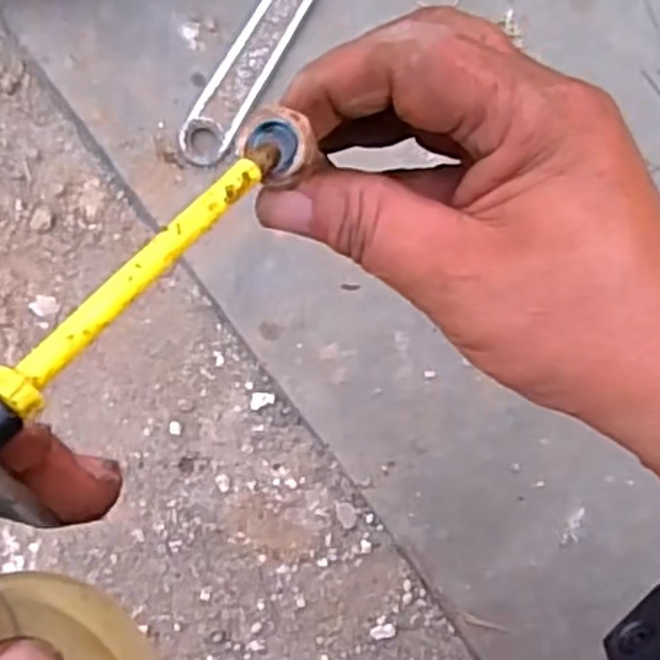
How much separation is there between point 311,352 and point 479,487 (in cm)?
14.7

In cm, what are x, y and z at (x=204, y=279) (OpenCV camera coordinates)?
(-8.0, -3.3, 56.7)

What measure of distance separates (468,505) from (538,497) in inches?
1.89

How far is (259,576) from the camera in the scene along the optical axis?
0.581 meters

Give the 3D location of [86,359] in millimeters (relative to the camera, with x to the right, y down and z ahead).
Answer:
(-155, 20, 570)

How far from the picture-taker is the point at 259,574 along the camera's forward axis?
1.904 ft

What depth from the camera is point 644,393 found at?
203 millimetres

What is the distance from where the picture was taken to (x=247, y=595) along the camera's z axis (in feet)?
1.905

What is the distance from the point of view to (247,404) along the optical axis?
576 mm

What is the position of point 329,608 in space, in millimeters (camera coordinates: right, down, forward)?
(2, 192, 580)

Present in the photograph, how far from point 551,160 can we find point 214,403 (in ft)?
1.351

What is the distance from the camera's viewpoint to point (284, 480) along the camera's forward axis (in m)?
0.578

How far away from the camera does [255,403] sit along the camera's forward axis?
0.574 metres

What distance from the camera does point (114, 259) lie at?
0.570 m

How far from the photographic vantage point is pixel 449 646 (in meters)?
0.574
